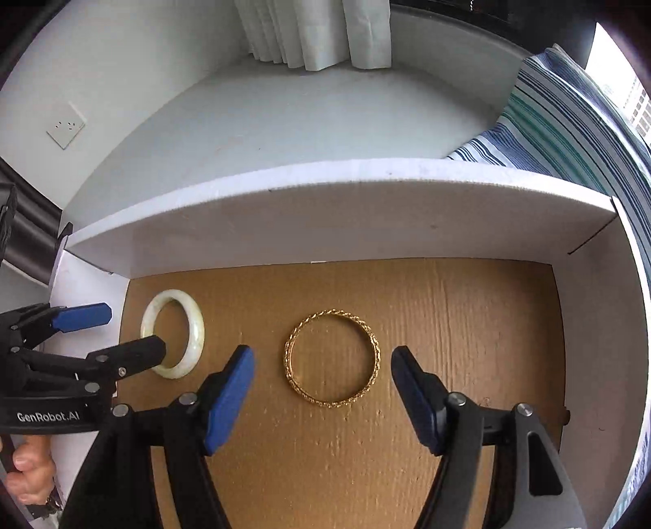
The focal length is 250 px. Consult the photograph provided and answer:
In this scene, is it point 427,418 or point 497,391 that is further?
point 497,391

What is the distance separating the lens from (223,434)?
7.0 centimetres

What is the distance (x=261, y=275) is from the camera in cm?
18.7

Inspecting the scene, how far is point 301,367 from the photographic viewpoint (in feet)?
0.525

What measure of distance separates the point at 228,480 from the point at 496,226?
0.843 feet

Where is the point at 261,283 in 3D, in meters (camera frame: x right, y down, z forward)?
(-0.046, 0.003, 0.184)

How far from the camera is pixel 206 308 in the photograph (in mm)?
185

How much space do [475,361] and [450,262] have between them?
0.075 m

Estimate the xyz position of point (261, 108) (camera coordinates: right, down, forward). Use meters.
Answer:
(-0.087, -0.242, 0.284)

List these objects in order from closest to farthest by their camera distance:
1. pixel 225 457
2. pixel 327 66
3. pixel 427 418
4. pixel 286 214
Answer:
pixel 427 418
pixel 286 214
pixel 225 457
pixel 327 66

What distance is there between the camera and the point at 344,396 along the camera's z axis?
15.0 centimetres

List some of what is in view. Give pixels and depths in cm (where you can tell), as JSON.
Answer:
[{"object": "box", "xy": [346, 212], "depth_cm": 12.0}, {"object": "jade bangle", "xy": [197, 325]}, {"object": "wall socket", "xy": [65, 123]}, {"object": "gold bangle", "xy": [290, 358]}]

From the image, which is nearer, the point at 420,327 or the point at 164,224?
the point at 164,224

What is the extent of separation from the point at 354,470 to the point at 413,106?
1.231 ft

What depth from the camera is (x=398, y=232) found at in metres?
0.139

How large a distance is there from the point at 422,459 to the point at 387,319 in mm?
104

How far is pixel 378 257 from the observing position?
174mm

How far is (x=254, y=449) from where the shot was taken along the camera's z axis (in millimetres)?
144
